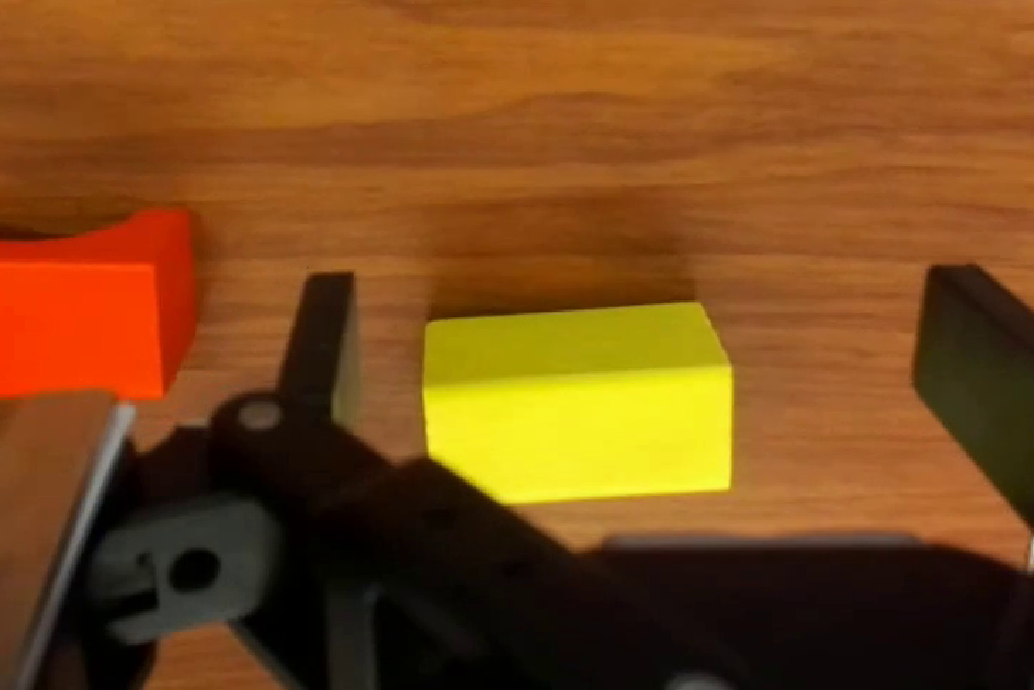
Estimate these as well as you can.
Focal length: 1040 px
[request] For a two-finger grasp, how wide is the yellow block at (577, 397) in m?
[reply] 0.038
